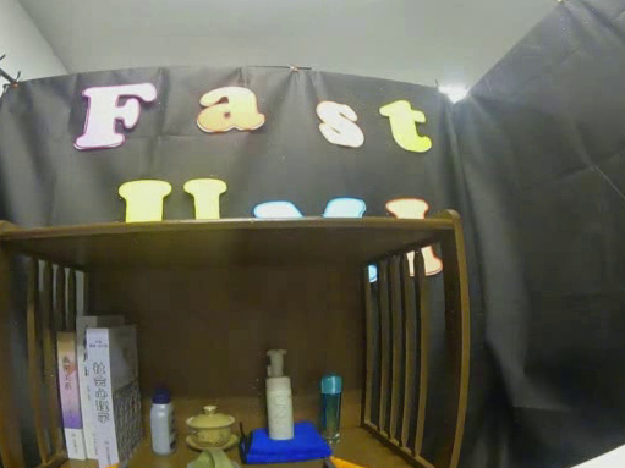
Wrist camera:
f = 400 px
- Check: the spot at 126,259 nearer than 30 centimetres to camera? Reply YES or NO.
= NO
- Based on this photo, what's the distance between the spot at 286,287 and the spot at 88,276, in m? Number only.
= 0.380
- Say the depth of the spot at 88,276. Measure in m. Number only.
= 0.667
